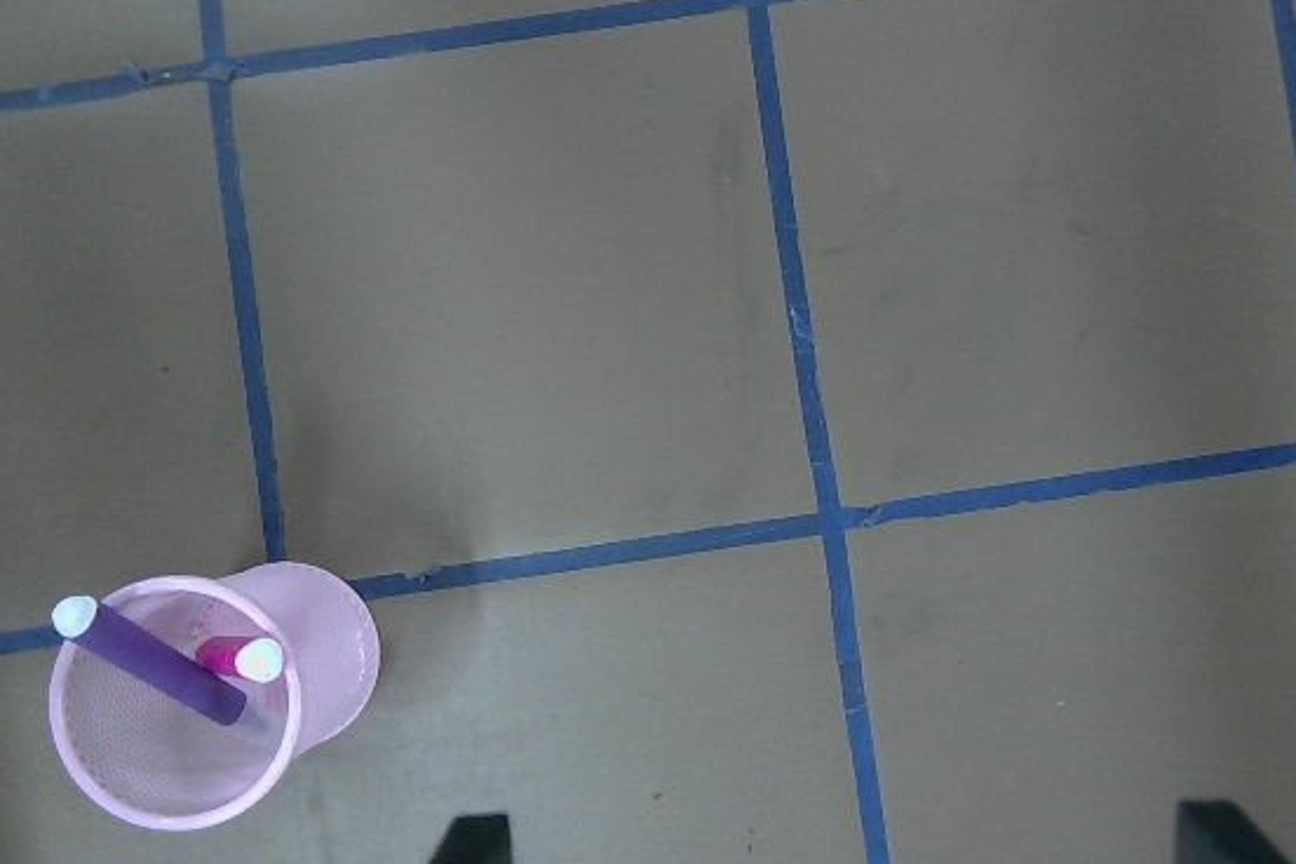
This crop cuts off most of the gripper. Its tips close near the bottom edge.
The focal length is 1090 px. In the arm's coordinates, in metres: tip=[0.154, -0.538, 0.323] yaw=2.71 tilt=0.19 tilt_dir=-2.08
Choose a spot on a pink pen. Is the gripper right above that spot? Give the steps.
Pink pen: pixel (252, 660)
Going straight down, the gripper lands at: (777, 625)
Offset right in the image ≈ -0.181 m
Offset up in the image ≈ 0.004 m
Image right, in the arm's axes = (cos(yaw), sin(yaw)) = (cos(2.71), sin(2.71)) = (-0.908, 0.418)
Image up, in the arm's axes = (-sin(yaw), cos(yaw)) = (-0.418, -0.908)
Move = offset right * image right + offset up * image up = -0.181 * (-0.908, 0.418) + 0.004 * (-0.418, -0.908) = (0.163, -0.079) m
Target = tip + move = (0.154, -0.538) + (0.163, -0.079) = (0.317, -0.617) m
Length of the move = sqrt(0.163^2 + (-0.079)^2) = 0.181 m
Lined up (within 0.02 m)? 0.181 >= 0.02, so no
